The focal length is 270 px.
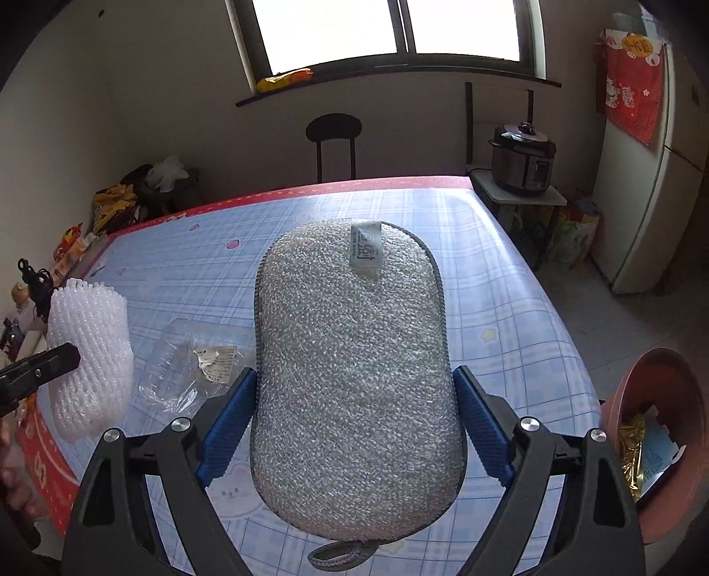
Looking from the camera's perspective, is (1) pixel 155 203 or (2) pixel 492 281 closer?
(2) pixel 492 281

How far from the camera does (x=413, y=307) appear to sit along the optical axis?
0.11m

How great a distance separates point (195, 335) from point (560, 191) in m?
1.76

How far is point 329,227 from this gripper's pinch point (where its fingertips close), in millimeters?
71

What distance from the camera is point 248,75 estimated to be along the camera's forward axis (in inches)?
34.51

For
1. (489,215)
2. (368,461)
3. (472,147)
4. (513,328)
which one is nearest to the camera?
(368,461)

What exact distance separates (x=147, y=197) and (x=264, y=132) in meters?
0.65

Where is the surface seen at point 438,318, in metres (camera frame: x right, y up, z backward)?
(0.037, -0.010, -0.115)

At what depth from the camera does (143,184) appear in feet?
3.18

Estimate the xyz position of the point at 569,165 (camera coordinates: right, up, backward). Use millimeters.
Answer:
(1222, 732, -1045)

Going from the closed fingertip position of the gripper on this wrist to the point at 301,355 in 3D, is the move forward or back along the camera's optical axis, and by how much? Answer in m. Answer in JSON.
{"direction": "back", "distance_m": 0.026}

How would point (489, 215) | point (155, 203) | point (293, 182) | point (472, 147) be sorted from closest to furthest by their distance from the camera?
point (489, 215) → point (155, 203) → point (472, 147) → point (293, 182)

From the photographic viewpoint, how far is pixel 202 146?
1101 millimetres

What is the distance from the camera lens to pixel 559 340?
0.18 meters

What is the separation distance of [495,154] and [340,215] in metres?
0.89

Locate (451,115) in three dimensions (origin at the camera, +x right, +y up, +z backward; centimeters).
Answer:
(45.4, 82.6, -100.2)

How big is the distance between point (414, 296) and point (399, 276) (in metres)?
0.01

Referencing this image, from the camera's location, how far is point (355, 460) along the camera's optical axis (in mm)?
83

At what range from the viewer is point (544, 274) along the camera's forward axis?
1149mm

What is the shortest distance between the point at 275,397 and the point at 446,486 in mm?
73

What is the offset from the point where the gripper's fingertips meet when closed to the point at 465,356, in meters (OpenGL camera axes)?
(0.097, -0.016, -0.090)

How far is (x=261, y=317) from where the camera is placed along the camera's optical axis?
117mm

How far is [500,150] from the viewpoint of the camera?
846mm

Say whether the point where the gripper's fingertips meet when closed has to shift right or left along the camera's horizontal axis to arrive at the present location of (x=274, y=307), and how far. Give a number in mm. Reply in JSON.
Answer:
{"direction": "left", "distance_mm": 35}

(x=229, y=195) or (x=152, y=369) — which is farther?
(x=229, y=195)

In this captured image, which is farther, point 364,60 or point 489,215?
point 364,60

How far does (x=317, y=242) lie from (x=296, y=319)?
0.128 feet
